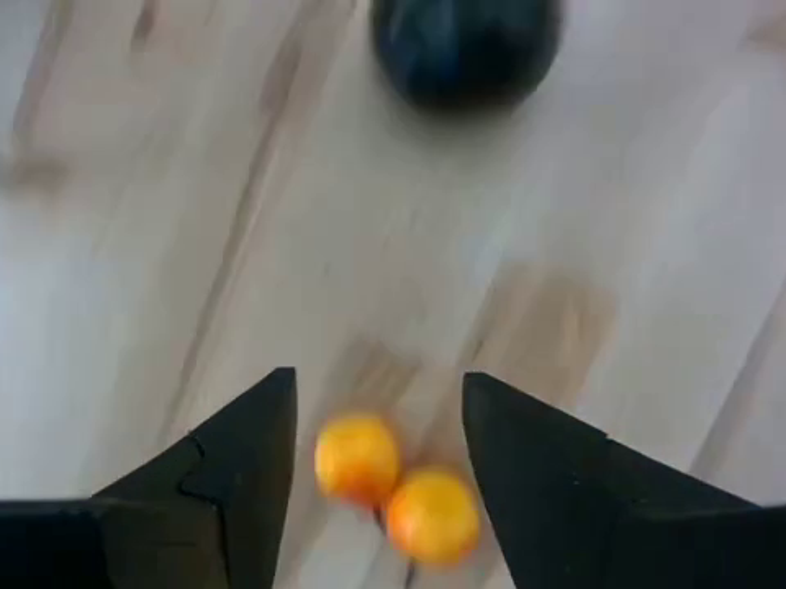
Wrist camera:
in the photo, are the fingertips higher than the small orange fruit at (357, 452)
Yes.

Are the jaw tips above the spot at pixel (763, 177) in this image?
No.

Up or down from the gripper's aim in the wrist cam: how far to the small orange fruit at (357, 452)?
54 mm down.

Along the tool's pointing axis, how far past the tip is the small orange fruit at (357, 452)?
54 mm.

